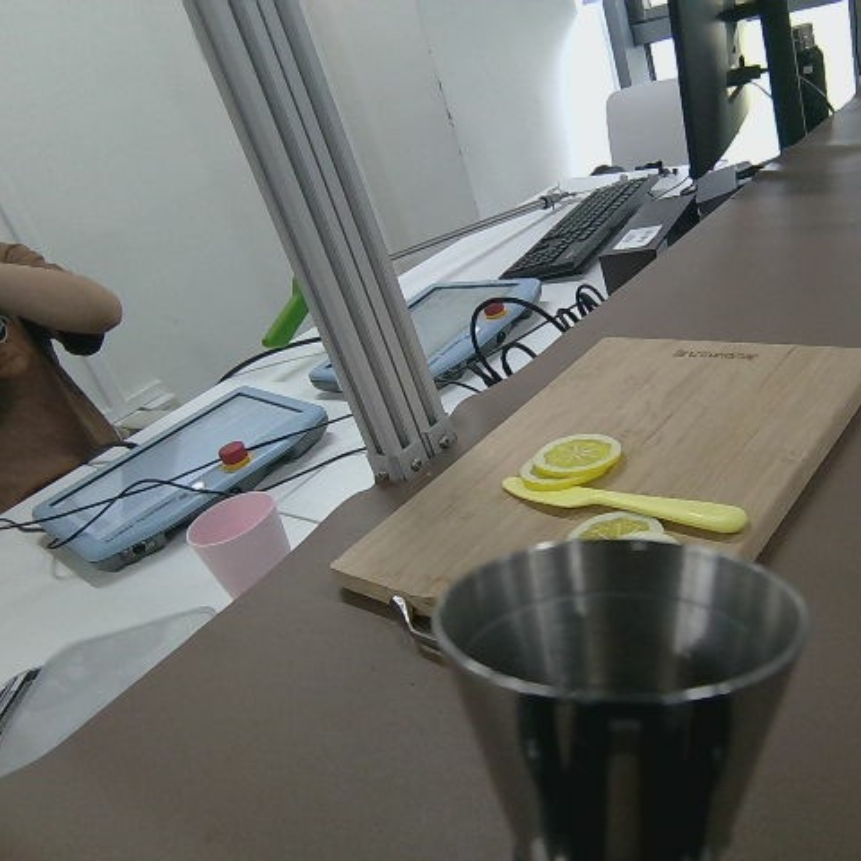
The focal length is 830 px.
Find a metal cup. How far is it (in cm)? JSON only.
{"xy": [621, 668], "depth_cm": 13.0}
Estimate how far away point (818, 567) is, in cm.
43.4
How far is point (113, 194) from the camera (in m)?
2.28
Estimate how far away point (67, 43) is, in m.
2.14
